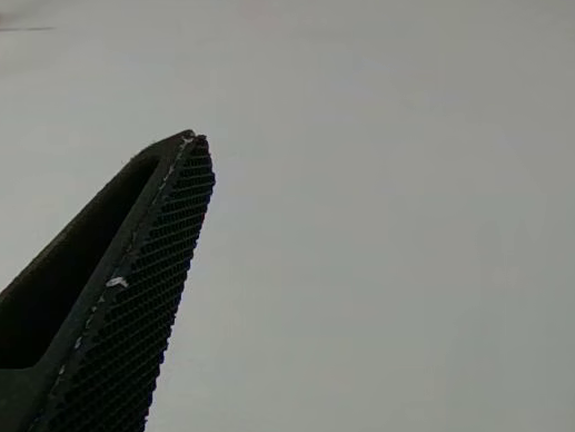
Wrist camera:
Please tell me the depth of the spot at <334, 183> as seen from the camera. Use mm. 341
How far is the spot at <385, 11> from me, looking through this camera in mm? 468
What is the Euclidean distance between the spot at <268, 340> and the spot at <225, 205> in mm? 85
